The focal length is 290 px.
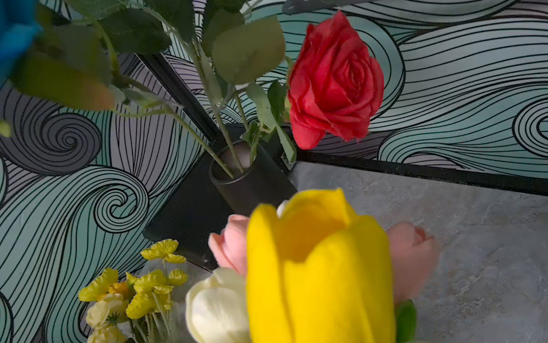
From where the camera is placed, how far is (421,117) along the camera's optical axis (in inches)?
18.03

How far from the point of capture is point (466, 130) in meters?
0.43

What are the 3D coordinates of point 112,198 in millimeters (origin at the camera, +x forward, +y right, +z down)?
(649, -309, 53)

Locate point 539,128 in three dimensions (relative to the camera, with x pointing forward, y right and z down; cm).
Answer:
(36.0, 37.0, -5.8)

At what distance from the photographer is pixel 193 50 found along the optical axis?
0.21 meters

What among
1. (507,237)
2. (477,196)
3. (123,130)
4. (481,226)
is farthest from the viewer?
(123,130)

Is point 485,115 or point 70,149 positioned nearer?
point 485,115

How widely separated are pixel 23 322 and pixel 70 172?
0.806ft

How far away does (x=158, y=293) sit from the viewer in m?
0.51

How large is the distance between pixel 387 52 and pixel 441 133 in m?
0.16

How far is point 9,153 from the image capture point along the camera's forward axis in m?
0.54

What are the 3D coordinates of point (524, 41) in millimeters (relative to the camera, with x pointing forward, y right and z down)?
(307, 291, -141)

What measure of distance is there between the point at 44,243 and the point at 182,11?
0.54 meters

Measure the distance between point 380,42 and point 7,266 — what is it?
0.66 m

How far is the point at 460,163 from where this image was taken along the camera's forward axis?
0.47 m

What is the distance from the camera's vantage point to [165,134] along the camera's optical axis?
0.71 meters

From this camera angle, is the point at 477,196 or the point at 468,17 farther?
the point at 477,196

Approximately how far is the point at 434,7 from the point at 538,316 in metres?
0.36

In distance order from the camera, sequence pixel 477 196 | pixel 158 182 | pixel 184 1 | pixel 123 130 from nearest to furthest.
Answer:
pixel 184 1
pixel 477 196
pixel 123 130
pixel 158 182

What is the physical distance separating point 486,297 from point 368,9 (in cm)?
38.1

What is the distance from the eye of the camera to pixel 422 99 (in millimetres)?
435

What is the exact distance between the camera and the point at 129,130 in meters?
0.66

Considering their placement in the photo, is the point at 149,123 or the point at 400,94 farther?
the point at 149,123
